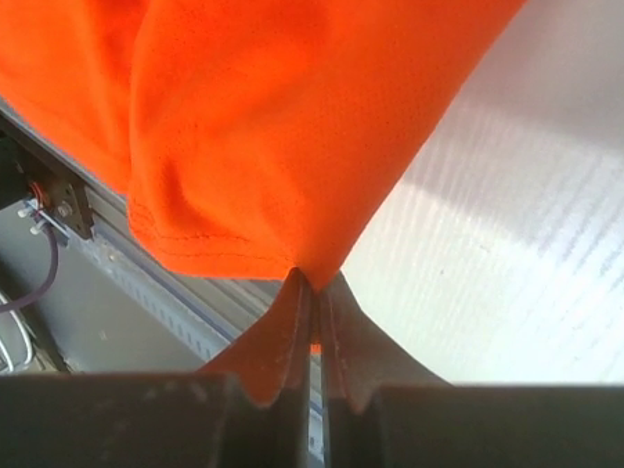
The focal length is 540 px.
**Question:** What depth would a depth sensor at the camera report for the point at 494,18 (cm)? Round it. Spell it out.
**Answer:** Thirteen centimetres

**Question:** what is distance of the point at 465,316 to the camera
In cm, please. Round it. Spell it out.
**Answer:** Twenty-four centimetres

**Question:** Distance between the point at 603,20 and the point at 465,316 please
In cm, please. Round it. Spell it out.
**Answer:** Fourteen centimetres

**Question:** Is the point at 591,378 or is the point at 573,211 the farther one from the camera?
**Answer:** The point at 591,378

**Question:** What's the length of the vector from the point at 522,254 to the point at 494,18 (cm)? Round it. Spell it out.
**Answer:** Ten centimetres

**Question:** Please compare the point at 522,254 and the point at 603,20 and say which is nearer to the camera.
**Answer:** The point at 603,20

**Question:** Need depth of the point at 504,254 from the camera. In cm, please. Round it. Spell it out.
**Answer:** Twenty-one centimetres

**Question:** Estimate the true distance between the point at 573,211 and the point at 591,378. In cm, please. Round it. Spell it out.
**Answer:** Eight centimetres

